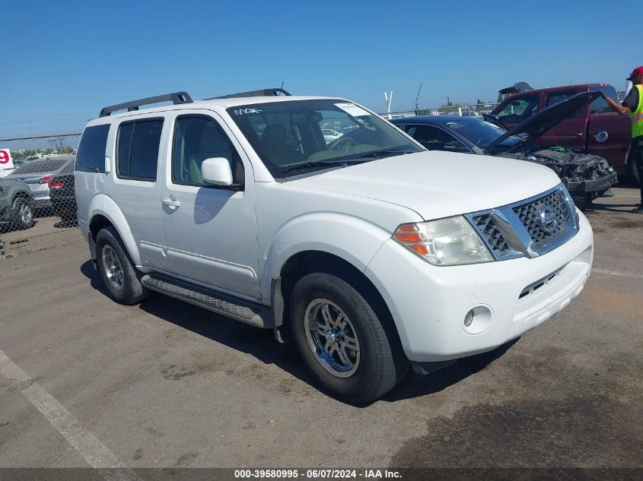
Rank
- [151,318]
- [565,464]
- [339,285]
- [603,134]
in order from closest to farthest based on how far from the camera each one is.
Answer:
1. [565,464]
2. [339,285]
3. [151,318]
4. [603,134]

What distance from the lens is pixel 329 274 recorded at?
338 centimetres

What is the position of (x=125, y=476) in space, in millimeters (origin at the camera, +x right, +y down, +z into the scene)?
(-1096, 1322, 3080)

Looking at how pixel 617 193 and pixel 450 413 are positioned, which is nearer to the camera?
pixel 450 413

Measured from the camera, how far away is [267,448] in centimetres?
318

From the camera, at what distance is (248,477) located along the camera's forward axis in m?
2.96

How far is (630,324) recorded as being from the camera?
433 cm

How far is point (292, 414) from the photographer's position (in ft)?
11.5

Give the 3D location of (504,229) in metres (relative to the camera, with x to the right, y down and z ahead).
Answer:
(1.04, -0.06, 3.12)

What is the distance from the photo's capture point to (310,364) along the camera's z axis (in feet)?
12.3

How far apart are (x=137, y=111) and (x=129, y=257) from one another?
1480mm

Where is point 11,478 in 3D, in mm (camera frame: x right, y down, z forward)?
(-1791, 1377, 3178)

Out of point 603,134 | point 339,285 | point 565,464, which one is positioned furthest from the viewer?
point 603,134

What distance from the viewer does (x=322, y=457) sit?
3.05 metres

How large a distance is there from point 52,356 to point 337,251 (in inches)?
125

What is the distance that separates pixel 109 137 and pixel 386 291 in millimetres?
3933

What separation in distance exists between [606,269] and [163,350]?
4.52 meters

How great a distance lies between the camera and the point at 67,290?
23.1 feet

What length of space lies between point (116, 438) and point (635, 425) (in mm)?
3069

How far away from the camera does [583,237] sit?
3672 millimetres

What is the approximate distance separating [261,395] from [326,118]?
2.38 meters

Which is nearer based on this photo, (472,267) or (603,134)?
(472,267)

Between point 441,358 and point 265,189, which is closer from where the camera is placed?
point 441,358
